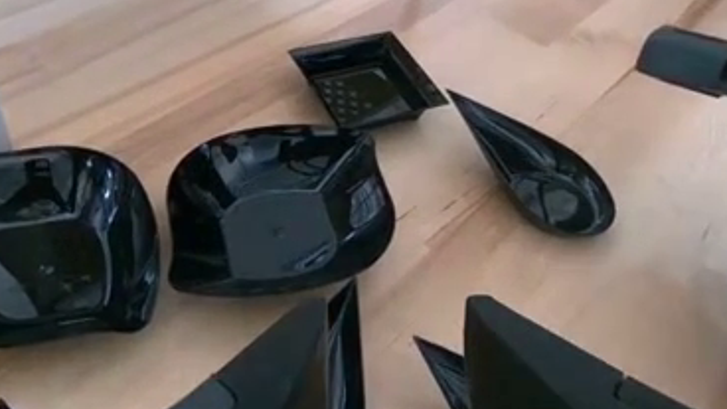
Operator: Question for the scene: gripper goes 10 centimeters ahead in its facing direction — is the pointed plate at (560, 192) still beyond it? True or false?
Robot: true
Operator: What's the spacing between the jaw tips and the square plate at (370, 83)? (Unit: centimeters) No need to be exact.
Robot: around 25 centimeters
Operator: How far across, left or right, is the pointed plate at (560, 192) from the jaws? (Unit: centimeters) No need to be exact.
Robot: 9 centimeters right
